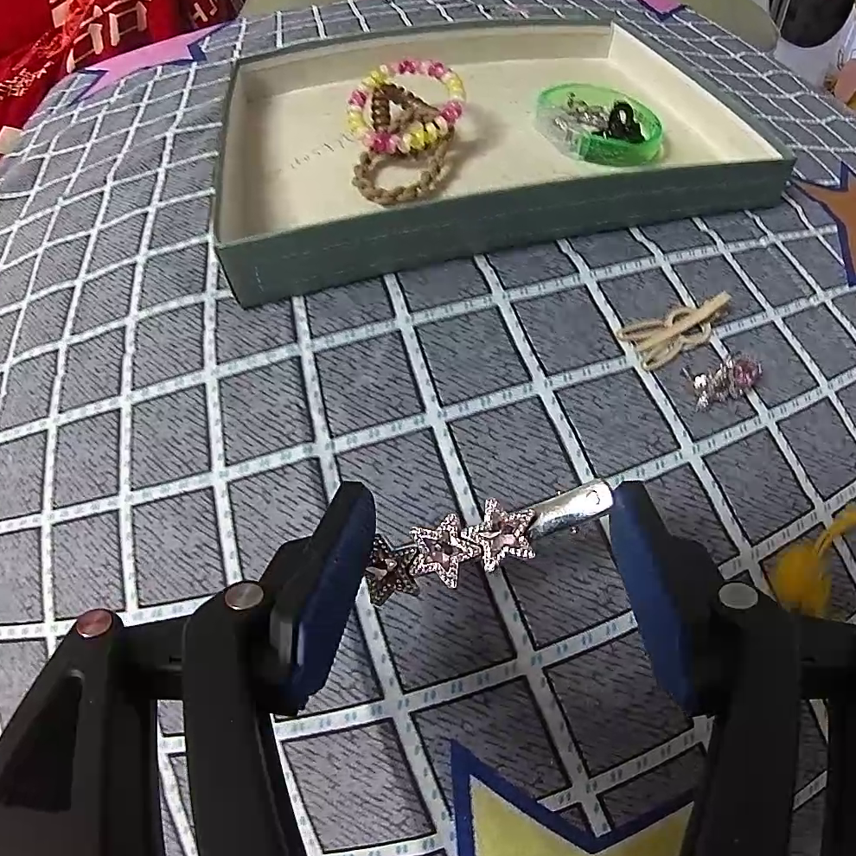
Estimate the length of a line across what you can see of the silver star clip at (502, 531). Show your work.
Actual size ≈ 1.6 cm
Opposite edges: (468, 542), (532, 522)
Size in the image = √((532 - 468)² + (542 - 522)²) = 67 px
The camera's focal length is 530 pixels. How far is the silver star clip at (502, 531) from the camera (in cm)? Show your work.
Distance = focal length · actual size / size in the image = 530 · 1.6 / 67 = 12.7 cm
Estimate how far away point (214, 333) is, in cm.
19.2
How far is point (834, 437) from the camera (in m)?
0.181
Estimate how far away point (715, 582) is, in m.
0.080
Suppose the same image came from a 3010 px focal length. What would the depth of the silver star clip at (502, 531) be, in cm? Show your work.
Distance = focal length · actual size / size in the image = 3010 · 1.6 / 67 = 71.9 cm
